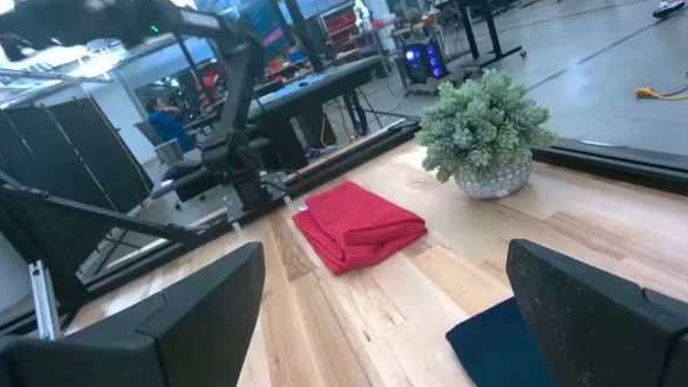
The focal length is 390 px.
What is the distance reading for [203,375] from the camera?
2.88 inches

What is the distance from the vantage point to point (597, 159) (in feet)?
1.380

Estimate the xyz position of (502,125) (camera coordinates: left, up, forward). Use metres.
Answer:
(-0.169, 0.073, 0.406)

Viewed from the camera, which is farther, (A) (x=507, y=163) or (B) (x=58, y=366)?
(A) (x=507, y=163)

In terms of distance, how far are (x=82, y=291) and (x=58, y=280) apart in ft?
0.141

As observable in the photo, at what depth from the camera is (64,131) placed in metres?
3.795

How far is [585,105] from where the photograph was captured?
103.93 inches

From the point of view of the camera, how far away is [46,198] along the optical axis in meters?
0.650

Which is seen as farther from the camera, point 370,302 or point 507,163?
point 507,163

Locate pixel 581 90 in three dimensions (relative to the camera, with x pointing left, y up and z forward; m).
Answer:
(-1.818, 0.784, 2.882)

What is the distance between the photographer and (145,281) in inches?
27.28

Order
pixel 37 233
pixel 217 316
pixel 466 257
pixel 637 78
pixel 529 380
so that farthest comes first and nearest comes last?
pixel 637 78, pixel 37 233, pixel 466 257, pixel 529 380, pixel 217 316

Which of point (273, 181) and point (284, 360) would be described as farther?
point (273, 181)

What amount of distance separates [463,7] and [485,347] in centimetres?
454.7

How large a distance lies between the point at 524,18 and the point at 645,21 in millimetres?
1926

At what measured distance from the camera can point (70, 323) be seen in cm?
65.7

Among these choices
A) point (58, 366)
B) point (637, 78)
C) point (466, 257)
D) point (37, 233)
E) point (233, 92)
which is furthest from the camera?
point (637, 78)

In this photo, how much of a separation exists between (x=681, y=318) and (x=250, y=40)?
86.8 cm

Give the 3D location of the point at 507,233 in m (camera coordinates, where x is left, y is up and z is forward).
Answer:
(-0.171, -0.042, 0.401)

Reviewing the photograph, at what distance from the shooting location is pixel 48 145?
3.599m

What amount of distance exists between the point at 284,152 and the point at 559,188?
2.888 ft

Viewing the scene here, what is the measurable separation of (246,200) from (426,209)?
0.382m

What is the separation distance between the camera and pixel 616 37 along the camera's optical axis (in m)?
3.479
